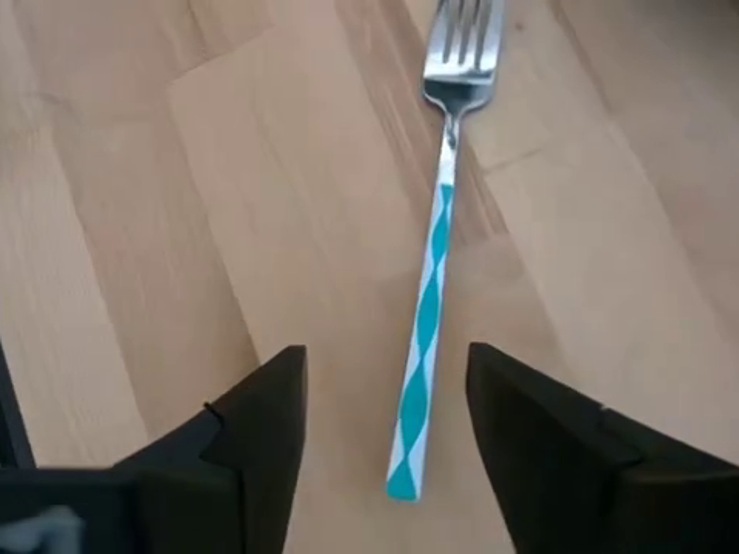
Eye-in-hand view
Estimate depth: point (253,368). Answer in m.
0.156 m
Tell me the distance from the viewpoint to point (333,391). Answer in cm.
15.3 cm
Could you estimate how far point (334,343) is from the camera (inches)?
6.1 in
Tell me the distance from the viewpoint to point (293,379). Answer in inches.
3.4 in
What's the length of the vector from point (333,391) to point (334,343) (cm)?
1.5 cm
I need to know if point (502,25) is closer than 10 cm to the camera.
no
